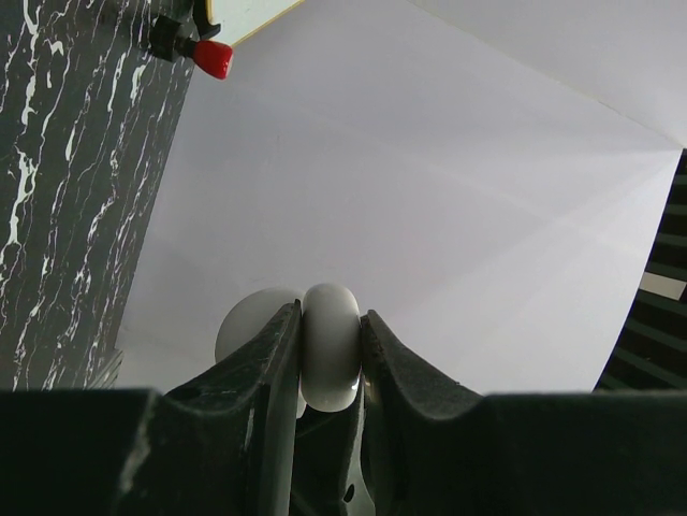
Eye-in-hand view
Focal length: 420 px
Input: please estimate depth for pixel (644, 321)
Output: 2117 mm
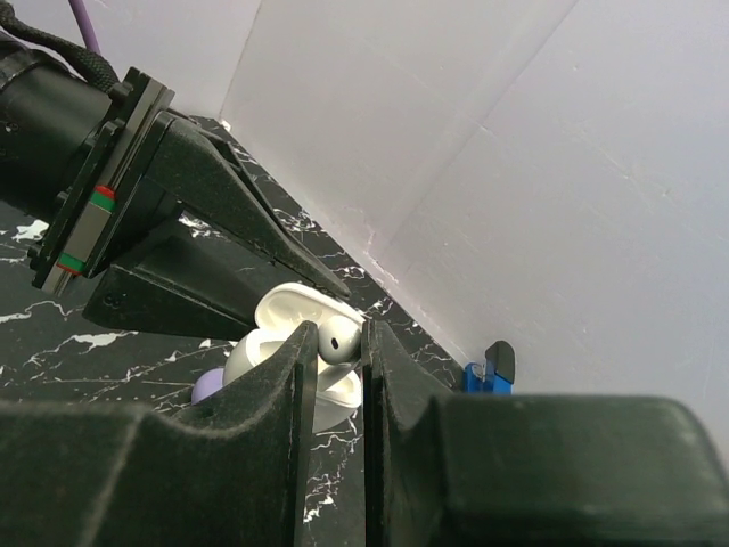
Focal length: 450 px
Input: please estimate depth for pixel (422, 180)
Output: 597 mm
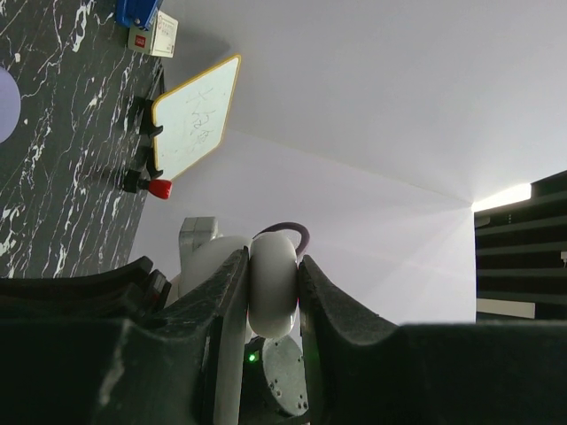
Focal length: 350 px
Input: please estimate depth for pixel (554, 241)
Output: 2128 mm
